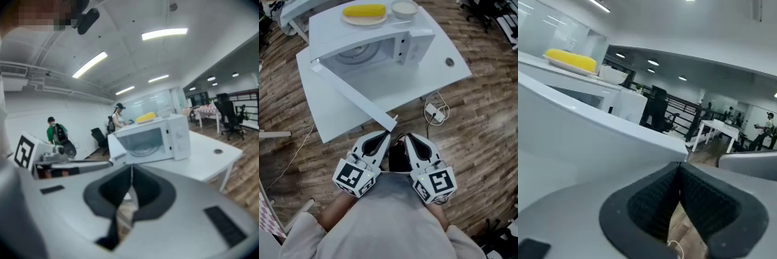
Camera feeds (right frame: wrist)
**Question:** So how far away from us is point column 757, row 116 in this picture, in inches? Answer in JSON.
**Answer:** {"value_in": 158.1}

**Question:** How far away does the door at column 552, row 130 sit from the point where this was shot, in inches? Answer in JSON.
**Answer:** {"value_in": 4.9}

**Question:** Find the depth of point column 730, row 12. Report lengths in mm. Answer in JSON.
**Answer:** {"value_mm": 2104}

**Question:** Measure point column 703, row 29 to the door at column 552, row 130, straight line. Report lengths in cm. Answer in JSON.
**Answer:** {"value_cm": 378.9}

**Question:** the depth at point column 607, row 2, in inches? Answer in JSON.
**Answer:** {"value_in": 147.1}

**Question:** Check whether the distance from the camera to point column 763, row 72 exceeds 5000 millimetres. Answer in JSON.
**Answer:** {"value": false}

